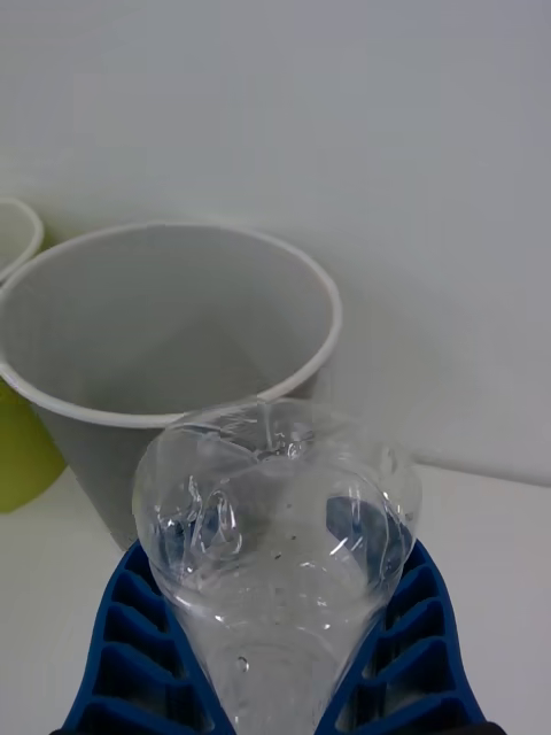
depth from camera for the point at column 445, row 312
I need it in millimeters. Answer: The camera is 364 mm from the point at column 445, row 312.
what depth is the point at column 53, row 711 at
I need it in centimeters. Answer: Roughly 30.2 cm from the viewpoint.
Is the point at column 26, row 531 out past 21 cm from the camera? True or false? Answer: true
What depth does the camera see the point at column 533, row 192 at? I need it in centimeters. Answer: The camera is 29.1 cm from the point at column 533, row 192.
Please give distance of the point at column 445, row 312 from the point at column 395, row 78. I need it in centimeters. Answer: The distance is about 17.5 cm.
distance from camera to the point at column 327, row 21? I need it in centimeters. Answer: Estimated at 25.2 cm.
